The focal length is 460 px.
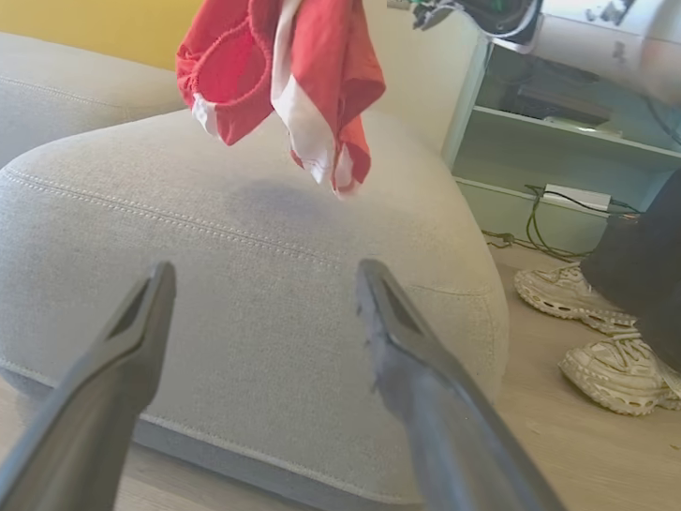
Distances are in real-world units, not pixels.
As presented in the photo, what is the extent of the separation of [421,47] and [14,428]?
1628 mm

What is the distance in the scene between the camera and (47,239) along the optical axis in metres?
0.410

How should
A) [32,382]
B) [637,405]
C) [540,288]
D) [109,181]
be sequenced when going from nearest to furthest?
1. [109,181]
2. [32,382]
3. [637,405]
4. [540,288]

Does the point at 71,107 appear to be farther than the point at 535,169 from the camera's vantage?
No

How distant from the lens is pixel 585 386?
0.926 metres

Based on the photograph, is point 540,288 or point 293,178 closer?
point 293,178

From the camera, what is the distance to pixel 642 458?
83.5 centimetres

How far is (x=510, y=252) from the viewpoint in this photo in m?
1.639

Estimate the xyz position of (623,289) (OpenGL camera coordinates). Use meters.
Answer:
(0.625, -0.073, -1.113)

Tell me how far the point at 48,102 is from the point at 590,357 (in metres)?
1.133

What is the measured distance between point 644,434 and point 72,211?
3.266ft

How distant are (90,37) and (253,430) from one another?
128.8 centimetres

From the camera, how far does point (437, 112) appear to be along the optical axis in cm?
172.3

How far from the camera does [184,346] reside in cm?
42.9

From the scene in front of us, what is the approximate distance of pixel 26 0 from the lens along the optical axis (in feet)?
3.931

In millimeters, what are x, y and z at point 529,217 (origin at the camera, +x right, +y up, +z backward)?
(660, 136, -1718)

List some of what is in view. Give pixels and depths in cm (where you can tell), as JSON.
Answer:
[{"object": "seat", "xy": [245, 203], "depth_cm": 43.3}, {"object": "red garment", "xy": [283, 36]}]

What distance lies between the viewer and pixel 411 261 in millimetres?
427
